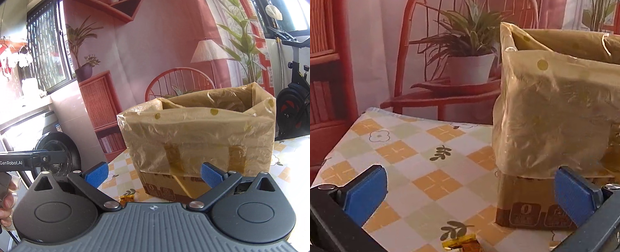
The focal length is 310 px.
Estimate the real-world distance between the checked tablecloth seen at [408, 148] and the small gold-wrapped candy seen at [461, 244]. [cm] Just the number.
23.0
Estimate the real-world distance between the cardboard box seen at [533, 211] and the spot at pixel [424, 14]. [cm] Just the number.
52.0
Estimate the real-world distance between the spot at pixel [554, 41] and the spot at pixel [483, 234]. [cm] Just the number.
29.9
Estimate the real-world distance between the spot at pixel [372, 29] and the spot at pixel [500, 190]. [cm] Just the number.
48.0
